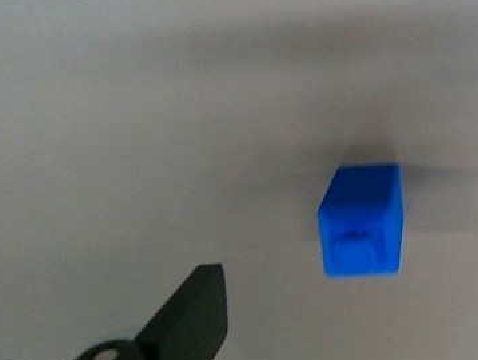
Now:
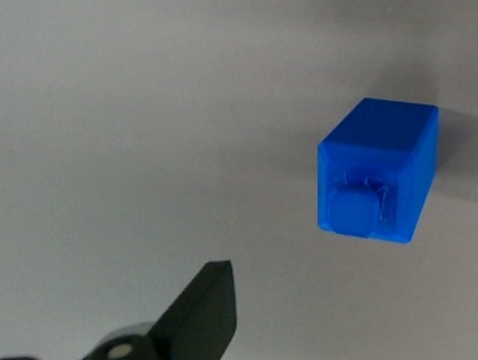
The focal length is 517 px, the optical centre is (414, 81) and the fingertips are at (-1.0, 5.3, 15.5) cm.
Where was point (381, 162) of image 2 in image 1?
[367, 215]
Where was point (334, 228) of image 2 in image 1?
[340, 273]
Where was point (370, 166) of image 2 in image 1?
[359, 220]
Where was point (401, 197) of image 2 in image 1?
[386, 239]
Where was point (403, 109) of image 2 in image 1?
[374, 171]
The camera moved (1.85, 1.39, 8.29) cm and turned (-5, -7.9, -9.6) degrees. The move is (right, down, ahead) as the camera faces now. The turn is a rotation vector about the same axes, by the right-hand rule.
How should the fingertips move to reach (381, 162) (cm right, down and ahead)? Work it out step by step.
Match in image 1: (367, 215)
Lens distortion: small
Without the rotation = (367, 215) rotated by (5, 7.9, 9.6) degrees = (421, 164)
Shift in x = 421 - 381 = 40 px
Pixels from centre = 421 - 414 = 7 px
Depth = (focal length * move right - pixels from centre * move ahead) / shift = (517 * 1.85 - 7 * 8.29) / 40 = (956.45 - 58.03) / 40 = 898.42 / 40 = 22.5 cm
Right of the camera = (x - centre x) * depth / focal length = (381 - 414) * 22.5 / 517 = -1.4 cm
Down from the camera = (y - centre y) * depth / focal length = (162 - 81) * 22.5 / 517 = 3.5 cm
Offset = (right, down, depth) - fingertips = (-1.4, 3.5, 22.5) - (-1.0, 5.3, 15.5) = (-0.4, -1.8, 7.0) cm
Between the fingers? no
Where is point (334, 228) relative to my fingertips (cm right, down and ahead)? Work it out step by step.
Match in image 1: (340, 273)
Lens distortion: small
Without the rotation = (340, 273) rotated by (5, 7.9, 9.6) degrees = (387, 213)
Shift in x = 387 - 334 = 53 px
Pixels from centre = 387 - 414 = -27 px
Depth = (focal length * move right - pixels from centre * move ahead) / shift = (517 * 1.85 - (-27) * 8.29) / 53 = (956.45 - (-223.83)) / 53 = 1180.28 / 53 = 22.3 cm
Right of the camera = (x - centre x) * depth / focal length = (334 - 414) * 22.3 / 517 = -3.5 cm
Down from the camera = (y - centre y) * depth / focal length = (228 - 81) * 22.3 / 517 = 6.3 cm
Offset = (right, down, depth) - fingertips = (-3.5, 6.3, 22.3) - (-1.0, 5.3, 15.5) = (-2.5, 1.0, 6.8) cm
Between the fingers? no
